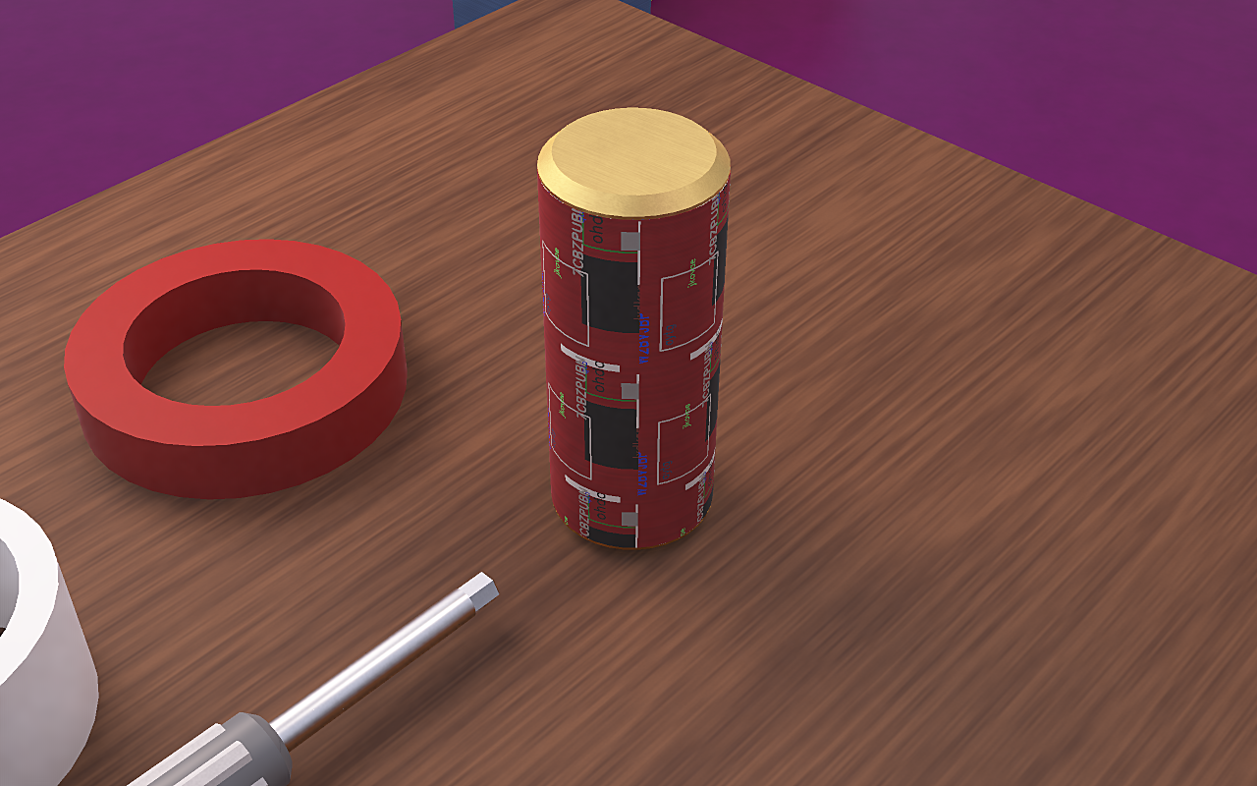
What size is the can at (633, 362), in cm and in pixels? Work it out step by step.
Real size: about 13.8 cm
Edges: (633, 108), (633, 549)
Size in the image = 549 - 108 = 441 px
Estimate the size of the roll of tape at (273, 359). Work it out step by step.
Real size: about 11.1 cm
Edges: (76, 409), (402, 328)
Size in the image = sqrt((402 - 76)^2 + (409 - 328)^2) = 336 px
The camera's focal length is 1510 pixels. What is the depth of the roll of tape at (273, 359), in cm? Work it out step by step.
Depth = focal length * real size / size in the image = 1510 * 11.1 / 336 = 49.9 cm
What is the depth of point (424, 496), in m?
0.500
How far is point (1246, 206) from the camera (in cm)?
209.4
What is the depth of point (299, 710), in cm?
41.2
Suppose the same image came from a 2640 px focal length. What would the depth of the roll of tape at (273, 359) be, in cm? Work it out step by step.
Depth = focal length * real size / size in the image = 2640 * 11.1 / 336 = 87.2 cm
